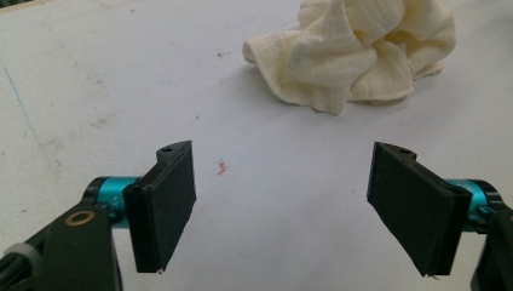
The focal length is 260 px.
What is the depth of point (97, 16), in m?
0.318
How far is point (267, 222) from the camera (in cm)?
15.7
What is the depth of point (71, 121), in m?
0.206
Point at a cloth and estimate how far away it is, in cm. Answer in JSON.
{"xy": [365, 45], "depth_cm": 20.4}
